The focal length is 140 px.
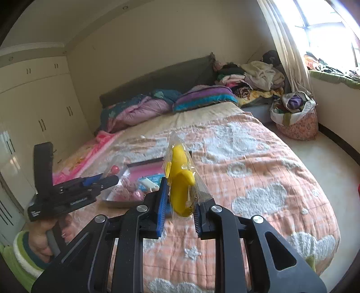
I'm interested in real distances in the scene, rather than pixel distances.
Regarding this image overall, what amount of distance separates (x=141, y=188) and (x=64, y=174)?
0.89 metres

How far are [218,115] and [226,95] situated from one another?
430mm

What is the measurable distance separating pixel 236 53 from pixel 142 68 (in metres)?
1.65

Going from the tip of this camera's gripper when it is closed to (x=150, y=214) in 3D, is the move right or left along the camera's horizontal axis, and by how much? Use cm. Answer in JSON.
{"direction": "left", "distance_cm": 1.8}

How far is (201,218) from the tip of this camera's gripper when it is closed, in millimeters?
60

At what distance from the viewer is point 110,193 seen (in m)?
0.44

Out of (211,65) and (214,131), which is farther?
(211,65)

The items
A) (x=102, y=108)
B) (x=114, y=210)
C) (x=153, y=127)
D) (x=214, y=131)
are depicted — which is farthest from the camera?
(x=102, y=108)

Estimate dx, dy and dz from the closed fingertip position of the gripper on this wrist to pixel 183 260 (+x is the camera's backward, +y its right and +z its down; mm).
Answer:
(-79, 7, 188)

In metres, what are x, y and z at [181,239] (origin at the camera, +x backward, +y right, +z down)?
(-0.254, 0.005, 0.200)

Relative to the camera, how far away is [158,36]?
5.984 ft

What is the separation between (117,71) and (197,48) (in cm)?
151.6

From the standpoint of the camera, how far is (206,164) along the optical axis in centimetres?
46.6

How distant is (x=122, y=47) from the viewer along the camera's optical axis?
192.1 centimetres

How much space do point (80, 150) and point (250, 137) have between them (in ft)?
5.62

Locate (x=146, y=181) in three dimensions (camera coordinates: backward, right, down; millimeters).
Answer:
(-419, -103, 104)

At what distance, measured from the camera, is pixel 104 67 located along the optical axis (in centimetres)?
210.2

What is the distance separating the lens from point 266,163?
35.1 cm

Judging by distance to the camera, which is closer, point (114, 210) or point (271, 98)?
point (114, 210)

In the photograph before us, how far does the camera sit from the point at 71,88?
217.1 centimetres

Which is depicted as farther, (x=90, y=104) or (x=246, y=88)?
(x=90, y=104)

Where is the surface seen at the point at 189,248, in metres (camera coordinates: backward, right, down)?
(-0.231, 0.022, 0.206)

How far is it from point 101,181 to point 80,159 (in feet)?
3.51

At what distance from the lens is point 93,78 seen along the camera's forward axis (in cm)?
218.7

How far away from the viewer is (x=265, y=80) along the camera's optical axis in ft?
4.10

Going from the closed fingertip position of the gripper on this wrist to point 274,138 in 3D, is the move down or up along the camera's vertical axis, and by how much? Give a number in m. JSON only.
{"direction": "up", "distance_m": 0.075}

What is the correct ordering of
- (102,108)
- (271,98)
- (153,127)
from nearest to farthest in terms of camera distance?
(153,127), (271,98), (102,108)
